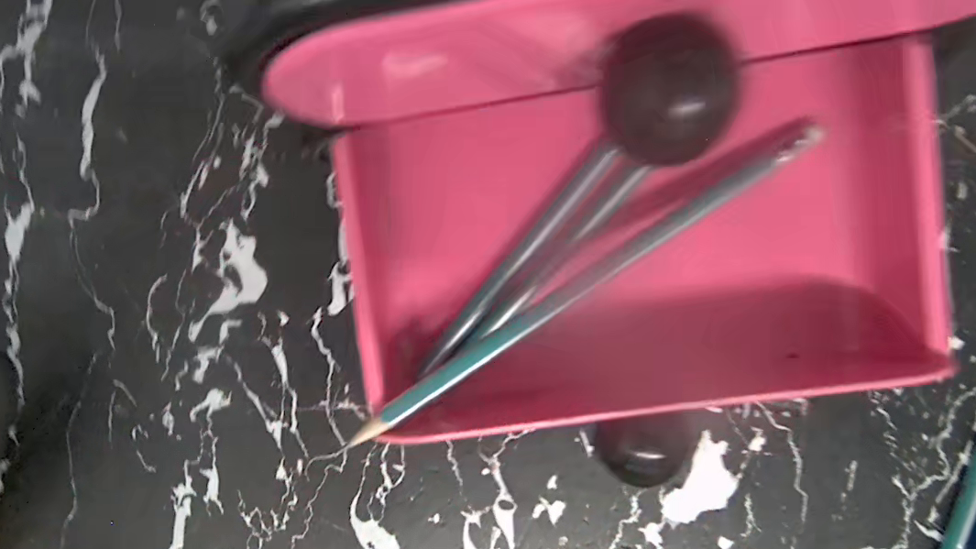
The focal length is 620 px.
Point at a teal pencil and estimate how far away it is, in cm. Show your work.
Position in the image: (782, 142)
Endpoints: (360, 428), (813, 124)
Apparent size = sqrt((813 - 360)^2 + (428 - 124)^2) = 546 px
True size ≈ 17.4 cm
Depth = focal length * true size / apparent size = 620 * 17.4 / 546 = 19.8 cm
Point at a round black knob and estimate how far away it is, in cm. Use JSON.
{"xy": [672, 62], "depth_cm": 13.0}
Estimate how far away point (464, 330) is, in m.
0.219
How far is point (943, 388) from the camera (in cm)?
26.4
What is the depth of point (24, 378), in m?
0.323
